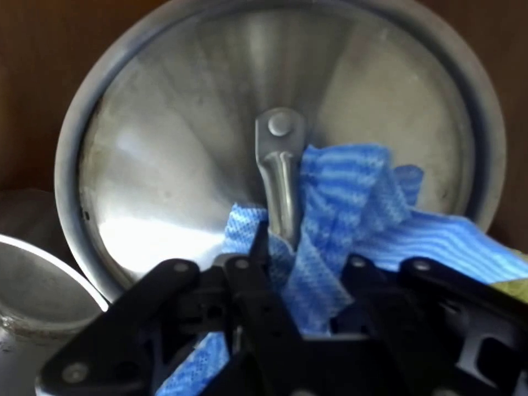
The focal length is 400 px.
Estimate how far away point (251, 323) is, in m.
0.092
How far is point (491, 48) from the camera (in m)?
0.231
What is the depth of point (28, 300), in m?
0.318
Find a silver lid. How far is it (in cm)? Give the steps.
Position in the image: (181, 181)
Edge pixels: (55, 166), (492, 85)
Apparent span = sqrt((492 - 55)^2 + (166 - 85)^2) = 444 px
Physical span: about 18.6 cm
Distance from the camera = focal length * physical span / apparent span = 400 * 18.6 / 444 = 16.8 cm
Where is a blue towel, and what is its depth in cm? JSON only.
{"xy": [340, 186], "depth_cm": 14.9}
